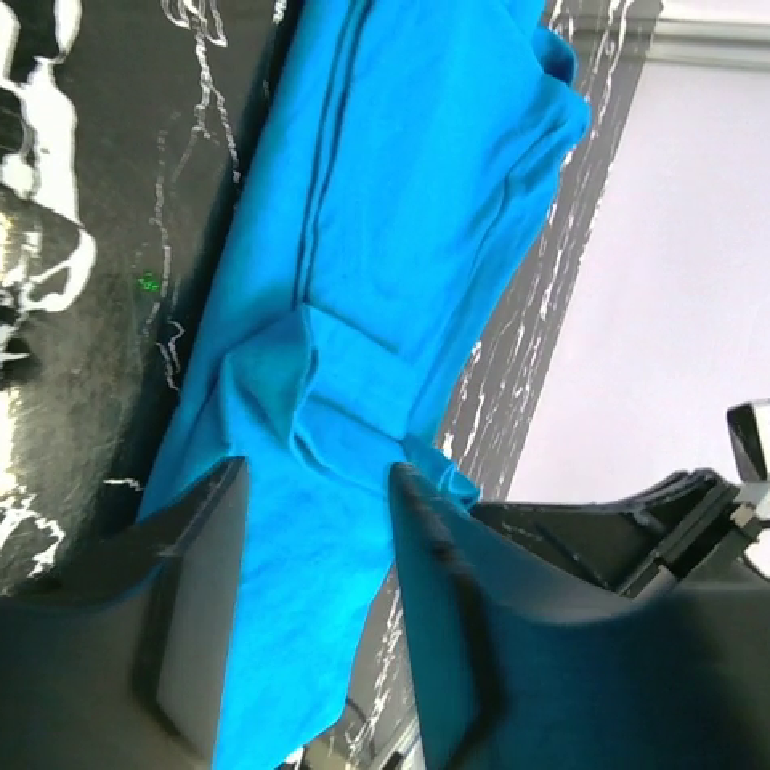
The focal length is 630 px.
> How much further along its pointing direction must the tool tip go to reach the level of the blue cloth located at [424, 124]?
Something like 14.4 cm.
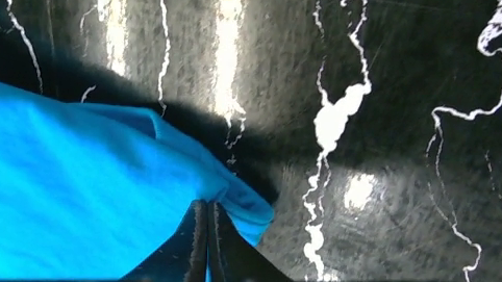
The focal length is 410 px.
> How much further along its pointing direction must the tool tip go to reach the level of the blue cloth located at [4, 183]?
Something like 3.1 cm.
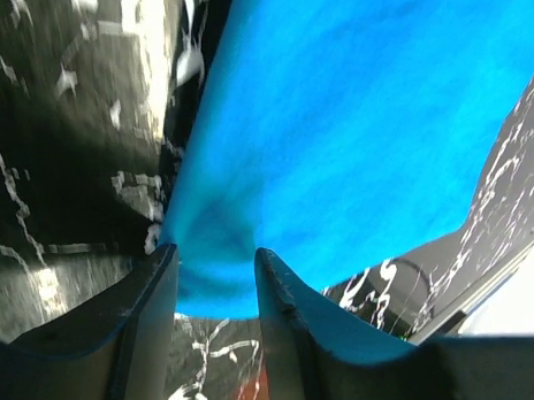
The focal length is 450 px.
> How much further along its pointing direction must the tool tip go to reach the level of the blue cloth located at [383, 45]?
Something like 5.7 cm.
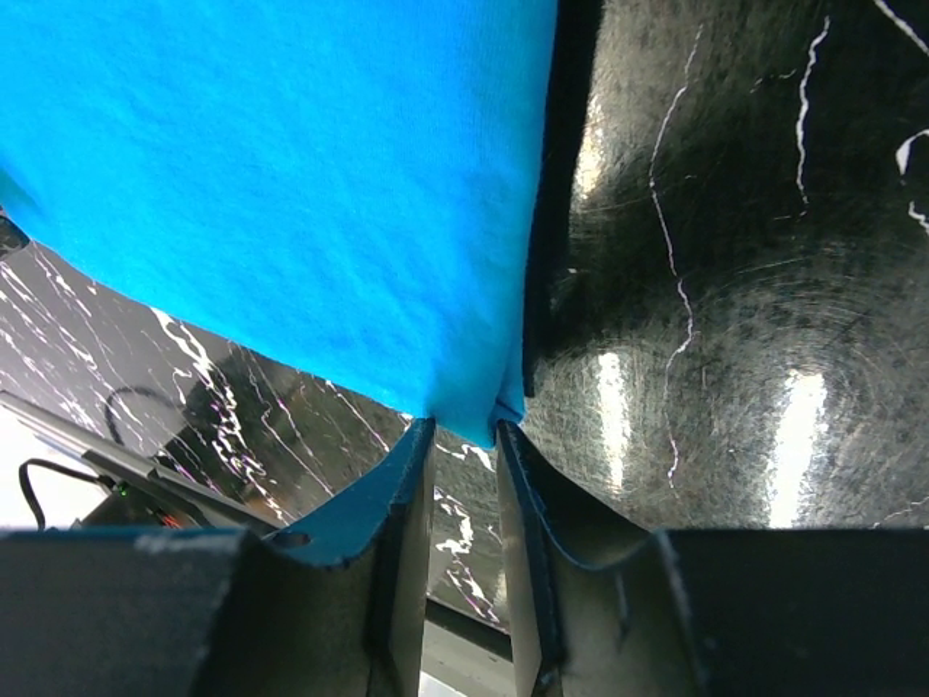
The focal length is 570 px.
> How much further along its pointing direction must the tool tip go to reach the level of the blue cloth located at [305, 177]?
Something like 3.6 cm.
